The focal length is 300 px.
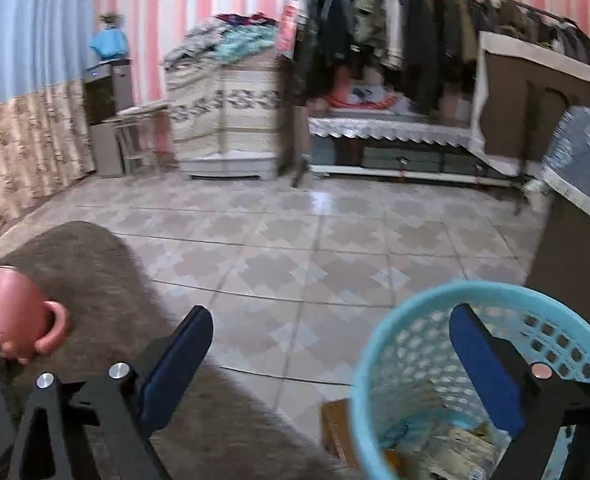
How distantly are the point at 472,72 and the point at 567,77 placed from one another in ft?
2.08

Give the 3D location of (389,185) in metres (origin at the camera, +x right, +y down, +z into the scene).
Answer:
(0.583, -0.338, 1.792)

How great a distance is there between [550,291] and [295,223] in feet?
3.62

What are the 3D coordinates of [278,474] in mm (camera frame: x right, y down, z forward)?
(-14, 133, 133)

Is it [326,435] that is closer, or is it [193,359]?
[193,359]

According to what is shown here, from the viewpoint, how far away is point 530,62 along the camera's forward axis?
40.56 inches

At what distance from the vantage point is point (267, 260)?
1.18m

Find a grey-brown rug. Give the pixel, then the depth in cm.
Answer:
(85, 285), 26.9 cm

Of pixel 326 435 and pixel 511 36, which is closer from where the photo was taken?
pixel 326 435

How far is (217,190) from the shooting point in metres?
1.83

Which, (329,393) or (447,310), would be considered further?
(329,393)

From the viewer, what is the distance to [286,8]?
132.6cm

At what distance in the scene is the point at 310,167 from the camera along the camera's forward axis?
6.856 feet

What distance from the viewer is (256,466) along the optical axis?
0.14 m

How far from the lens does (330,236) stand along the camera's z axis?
4.303 ft

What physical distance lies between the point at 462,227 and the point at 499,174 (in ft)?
2.38

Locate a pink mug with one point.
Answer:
(20, 325)

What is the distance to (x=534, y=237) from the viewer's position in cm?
118.5

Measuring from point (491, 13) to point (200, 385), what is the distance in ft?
6.71
